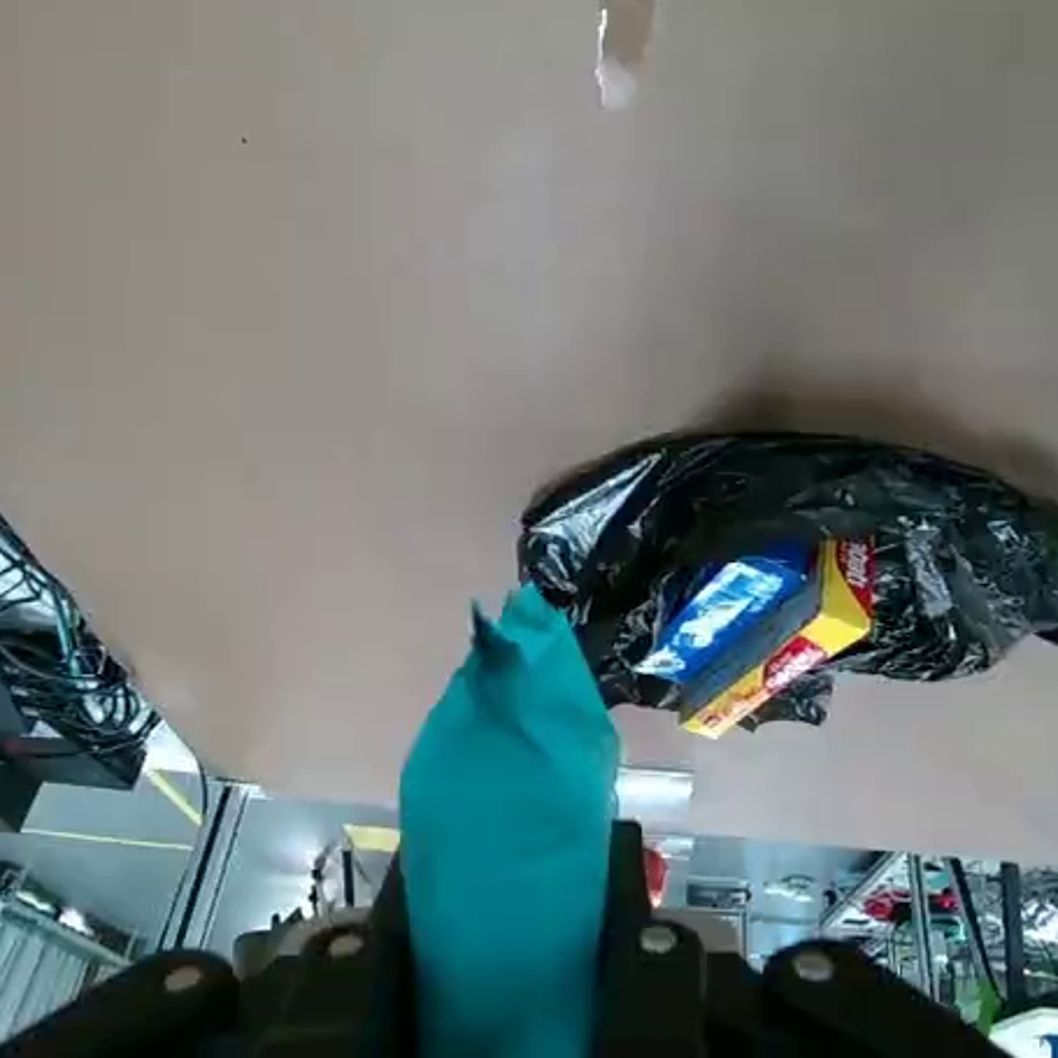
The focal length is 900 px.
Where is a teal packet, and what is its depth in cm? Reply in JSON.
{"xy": [508, 796], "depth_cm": 12.1}
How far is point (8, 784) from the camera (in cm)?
104.1
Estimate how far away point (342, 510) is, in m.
0.67
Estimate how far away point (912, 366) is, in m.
0.51
